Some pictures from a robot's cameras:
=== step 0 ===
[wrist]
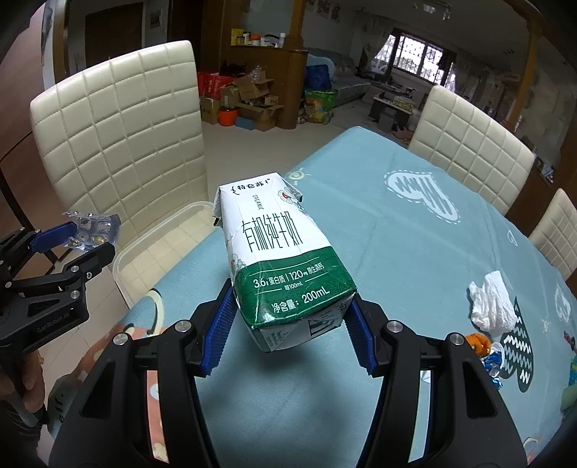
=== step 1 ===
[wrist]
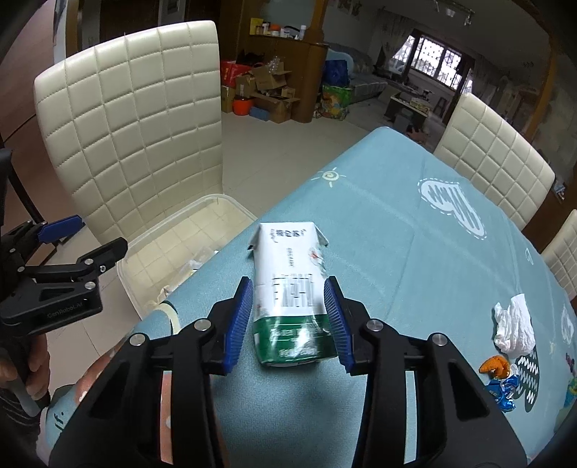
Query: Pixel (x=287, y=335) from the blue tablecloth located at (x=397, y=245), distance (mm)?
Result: approx. 172 mm
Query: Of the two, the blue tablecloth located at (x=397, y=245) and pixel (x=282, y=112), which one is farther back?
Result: pixel (x=282, y=112)
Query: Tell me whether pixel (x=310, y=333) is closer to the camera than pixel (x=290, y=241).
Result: yes
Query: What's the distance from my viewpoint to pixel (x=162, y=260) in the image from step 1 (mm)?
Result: approx. 406 mm
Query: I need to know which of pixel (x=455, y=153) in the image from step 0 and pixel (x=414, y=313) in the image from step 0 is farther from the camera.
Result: pixel (x=455, y=153) in the image from step 0
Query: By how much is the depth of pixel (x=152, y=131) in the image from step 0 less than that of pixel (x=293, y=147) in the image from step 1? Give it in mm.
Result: 1354 mm
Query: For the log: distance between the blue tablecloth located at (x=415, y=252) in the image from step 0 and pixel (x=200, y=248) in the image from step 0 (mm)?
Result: approx. 259 mm
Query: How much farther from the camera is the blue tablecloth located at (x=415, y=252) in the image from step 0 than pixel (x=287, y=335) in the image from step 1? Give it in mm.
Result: 136 mm
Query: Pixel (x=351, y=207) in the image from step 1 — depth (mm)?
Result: approx. 254 mm
